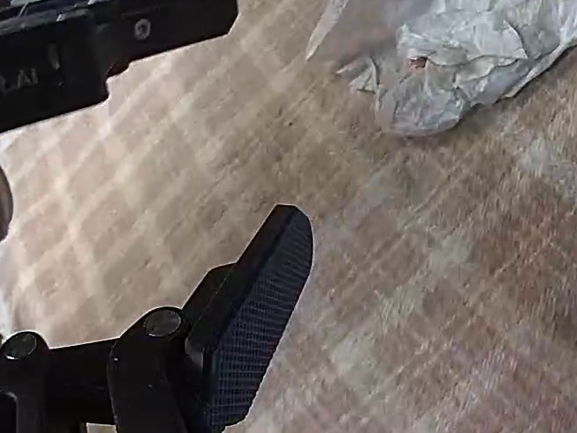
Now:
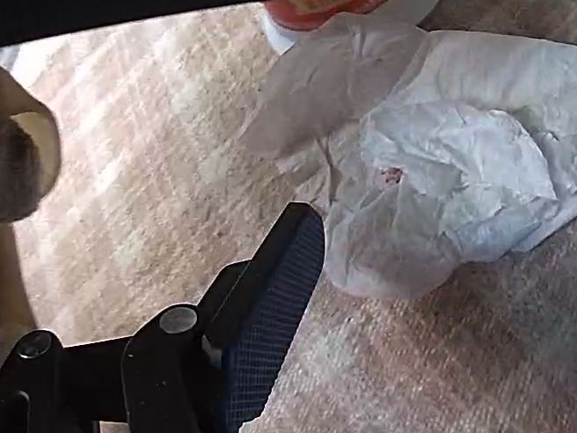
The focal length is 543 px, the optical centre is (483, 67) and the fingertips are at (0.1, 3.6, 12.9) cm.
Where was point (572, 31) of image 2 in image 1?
out of view
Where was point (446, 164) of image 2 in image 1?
[456, 46]
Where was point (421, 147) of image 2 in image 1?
[440, 39]
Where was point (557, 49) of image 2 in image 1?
out of view
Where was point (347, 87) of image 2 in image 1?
[386, 14]
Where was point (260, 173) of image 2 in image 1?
[321, 77]
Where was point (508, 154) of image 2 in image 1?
[496, 36]
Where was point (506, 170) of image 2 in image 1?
[495, 45]
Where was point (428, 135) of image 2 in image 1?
[444, 32]
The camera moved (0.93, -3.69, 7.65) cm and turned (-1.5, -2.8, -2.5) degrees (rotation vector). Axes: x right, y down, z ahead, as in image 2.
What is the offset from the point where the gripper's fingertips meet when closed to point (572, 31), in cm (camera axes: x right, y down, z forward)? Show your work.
Same point in image 1: out of view, so can't triangulate
Depth ≈ 15.2 cm
Right of the camera = (x - centre x) · depth / focal length = (572 - 483) · 15.2 / 543 = 2.5 cm
Down from the camera = (y - centre y) · depth / focal length = (31 - 67) · 15.2 / 543 = -1.0 cm
From the fingertips = (right, down, depth) - fingertips = (2.5, -1.0, 15.2) - (0.1, 3.6, 12.9) = (2.4, -4.6, 2.3) cm
Between the fingers? no
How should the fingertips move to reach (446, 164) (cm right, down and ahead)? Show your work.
Same point in image 1: (456, 46)
Lens distortion: small
Without the rotation = (456, 46) rotated by (1.5, 2.8, 2.5) degrees = (484, 31)
Parallax in y = 31 - 164 = -133 px
Pixels from centre = 31 - 67 = -36 px
Depth = (focal length · move down - pixels from centre · move ahead) / parallax = (543 · (-3.69) - (-36) · 7.65) / (-133) = (-2003.67 - (-275.4)) / (-133) = -1728.27 / (-133) = 13.0 cm
Right of the camera = (x - centre x) · depth / focal length = (446 - 483) · 13.0 / 543 = -0.9 cm
Down from the camera = (y - centre y) · depth / focal length = (164 - 67) · 13.0 / 543 = 2.3 cm
From the fingertips = (right, down, depth) - fingertips = (-0.9, 2.3, 13.0) - (0.1, 3.6, 12.9) = (-1.0, -1.3, 0.1) cm
Between the fingers? maybe
